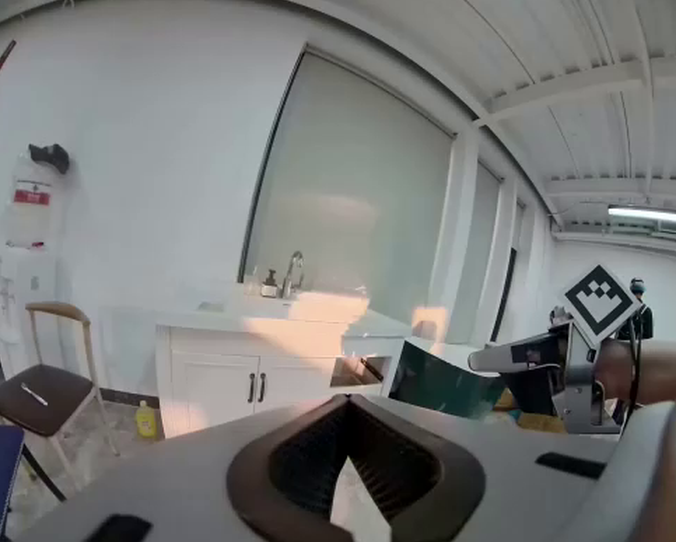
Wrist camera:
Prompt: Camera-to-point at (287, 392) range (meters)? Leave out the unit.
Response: 0.72

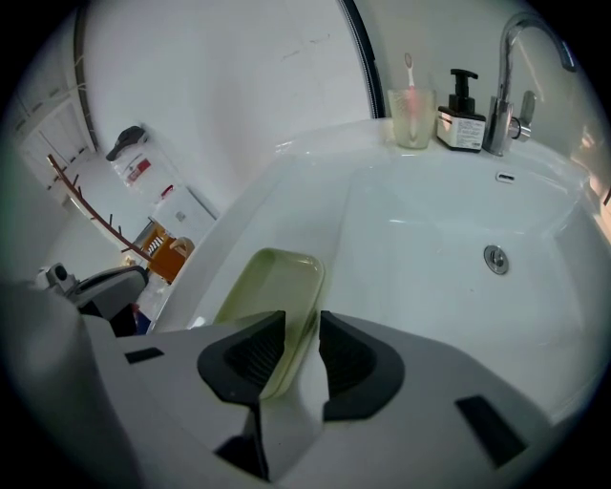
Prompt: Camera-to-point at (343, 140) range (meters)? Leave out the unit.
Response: 0.27

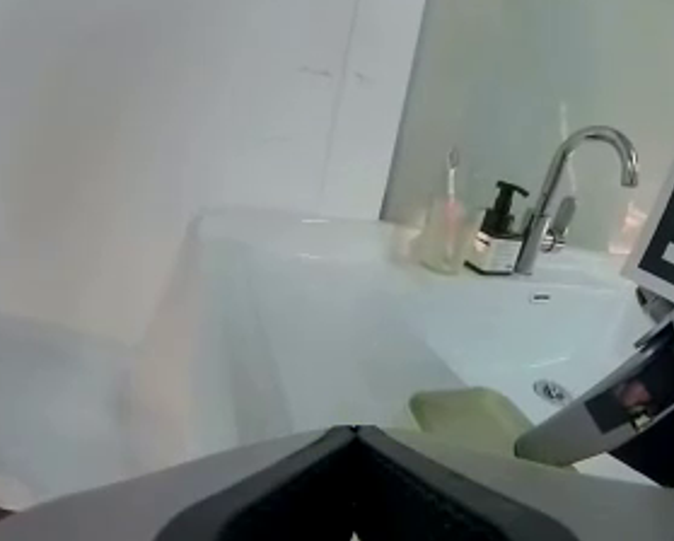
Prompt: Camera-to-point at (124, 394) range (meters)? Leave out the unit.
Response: 0.53

